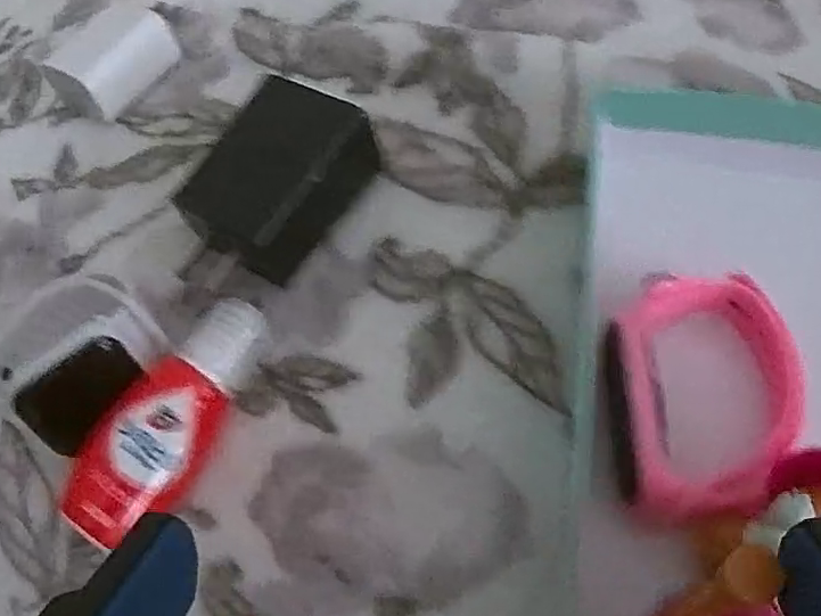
Q1. Estimate the black adapter's real width, not how big it looks in the image. (in millimeters) Leave out the unit.
A1. 56

Q2. Find the distance between the pink watch and the camera. (in millimeters) Leave out the unit.
A2. 145

Q3. Find the distance between the black adapter and the camera. (in millimeters) Leave out the unit.
A3. 186

